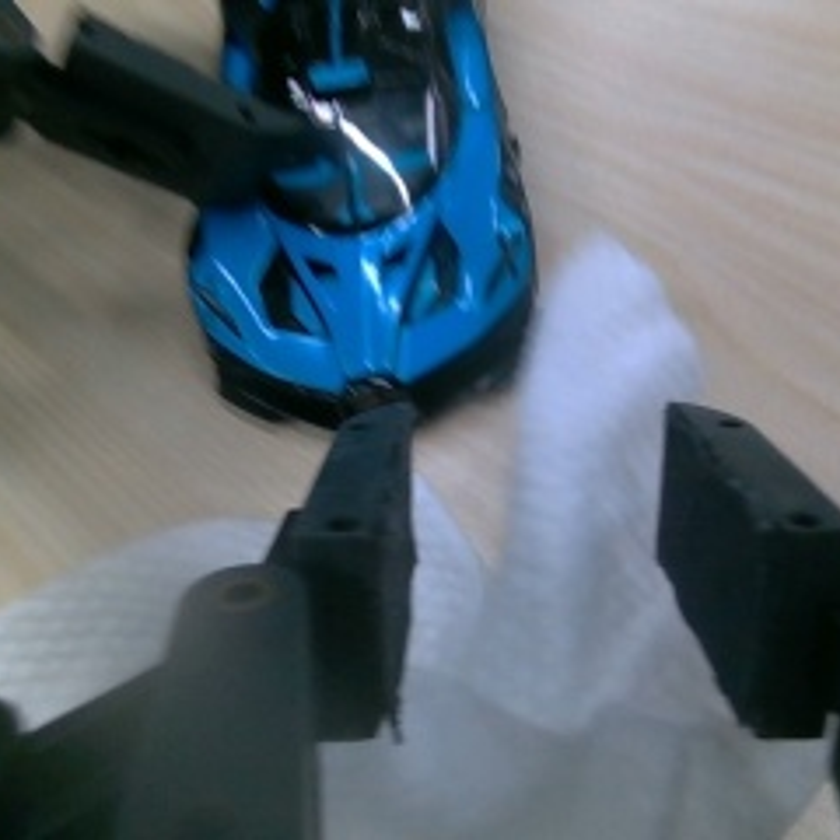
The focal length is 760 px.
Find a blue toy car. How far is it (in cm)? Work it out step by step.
Pixel: (362, 278)
Opposite edges: (204, 213), (526, 213)
Apparent size = 526 - 204 = 322 px
Real size ~ 6.3 cm
Distance from the camera = focal length * real size / apparent size = 760 * 6.3 / 322 = 14.9 cm
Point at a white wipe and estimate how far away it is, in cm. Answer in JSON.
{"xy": [572, 736], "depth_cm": 11.8}
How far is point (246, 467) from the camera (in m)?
0.15
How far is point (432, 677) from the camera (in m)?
0.12
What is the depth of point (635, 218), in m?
0.17
